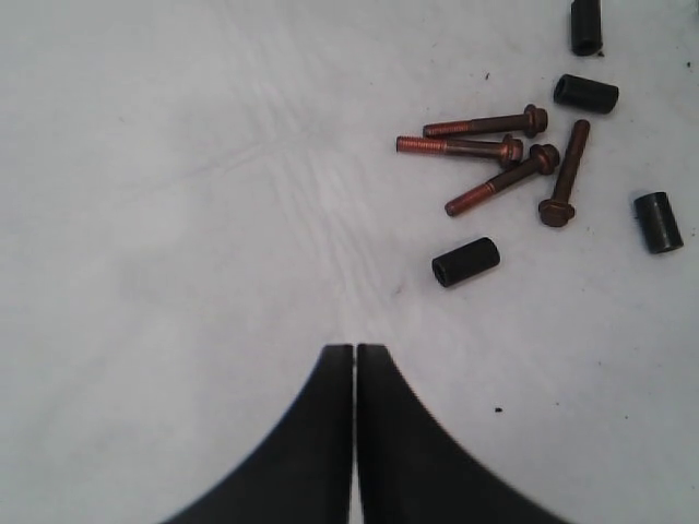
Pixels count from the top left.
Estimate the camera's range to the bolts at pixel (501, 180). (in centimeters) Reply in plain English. From the lens, the bolts at pixel (501, 180) is about 30.9 cm away.
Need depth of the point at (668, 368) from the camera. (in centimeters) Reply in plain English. Along the camera's viewing axis, the point at (668, 368) is 29.6 cm out.
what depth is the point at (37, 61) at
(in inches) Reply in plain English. The estimated depth of the point at (37, 61) from the camera is 12.0 in.
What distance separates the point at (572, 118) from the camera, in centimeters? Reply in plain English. The z-distance from the camera to the point at (572, 118) is 33.1 cm.
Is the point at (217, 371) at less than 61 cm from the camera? yes
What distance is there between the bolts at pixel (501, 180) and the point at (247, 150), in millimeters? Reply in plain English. Taking depth into account, the bolts at pixel (501, 180) and the point at (247, 150) are 146 mm apart.
